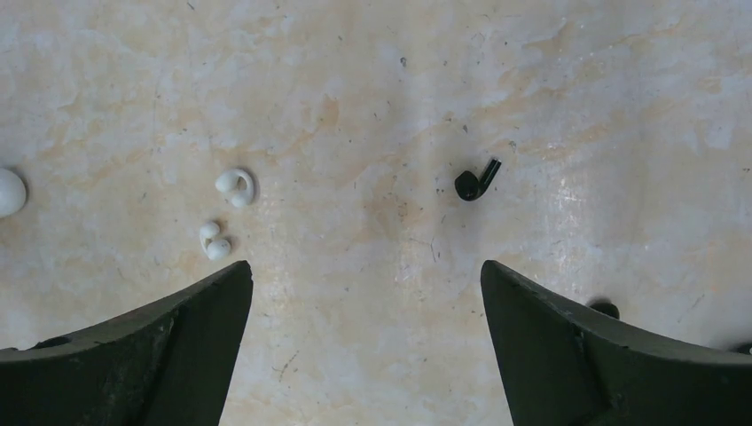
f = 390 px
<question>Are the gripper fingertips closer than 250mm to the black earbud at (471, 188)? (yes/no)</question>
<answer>yes</answer>
